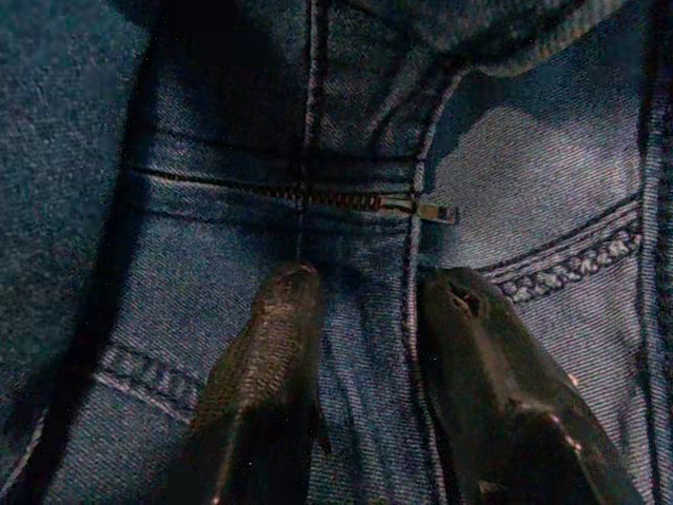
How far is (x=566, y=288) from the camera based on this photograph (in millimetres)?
100

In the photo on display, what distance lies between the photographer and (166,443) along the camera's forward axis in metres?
0.093

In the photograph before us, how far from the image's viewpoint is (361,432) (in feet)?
0.295

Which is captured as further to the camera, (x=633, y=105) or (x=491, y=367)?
(x=633, y=105)

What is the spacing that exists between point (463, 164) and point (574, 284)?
0.038m

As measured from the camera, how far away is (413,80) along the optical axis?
8.7 centimetres

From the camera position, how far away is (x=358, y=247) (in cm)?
9.7

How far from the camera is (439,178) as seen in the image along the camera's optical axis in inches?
4.04

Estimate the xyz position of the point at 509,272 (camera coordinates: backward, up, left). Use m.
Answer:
(-0.100, -0.005, -0.041)

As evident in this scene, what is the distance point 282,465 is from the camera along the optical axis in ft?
0.201

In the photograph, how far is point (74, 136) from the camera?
0.251ft

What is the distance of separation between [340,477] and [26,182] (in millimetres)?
80

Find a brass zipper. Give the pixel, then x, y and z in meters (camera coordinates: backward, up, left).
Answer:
[357, 200], at (-0.097, 0.012, -0.005)

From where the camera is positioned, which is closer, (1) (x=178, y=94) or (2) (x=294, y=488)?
(2) (x=294, y=488)

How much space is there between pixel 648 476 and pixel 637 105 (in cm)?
8.3

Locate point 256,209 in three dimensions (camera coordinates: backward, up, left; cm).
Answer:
(-10.2, 1.0, 1.9)

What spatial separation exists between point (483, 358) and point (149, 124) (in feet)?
0.285
